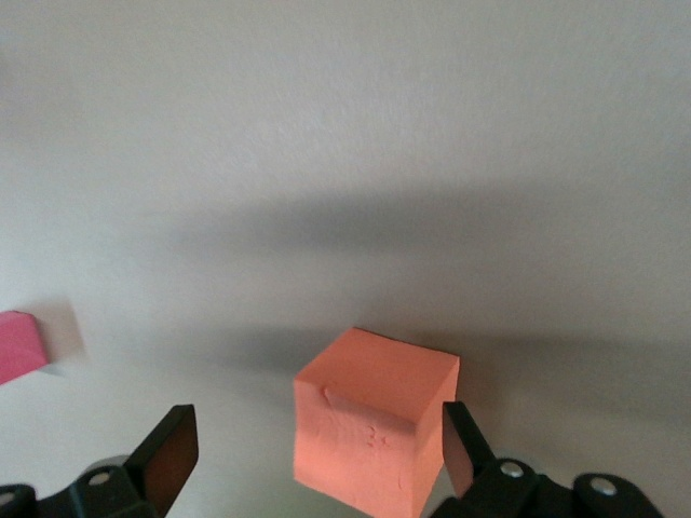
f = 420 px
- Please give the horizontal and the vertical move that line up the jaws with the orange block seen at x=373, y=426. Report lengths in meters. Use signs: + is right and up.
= +0.020, -0.003
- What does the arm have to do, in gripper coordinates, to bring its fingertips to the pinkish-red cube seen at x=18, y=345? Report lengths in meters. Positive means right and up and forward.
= -0.267, -0.034, +0.187
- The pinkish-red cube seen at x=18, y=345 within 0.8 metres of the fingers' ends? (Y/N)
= Y
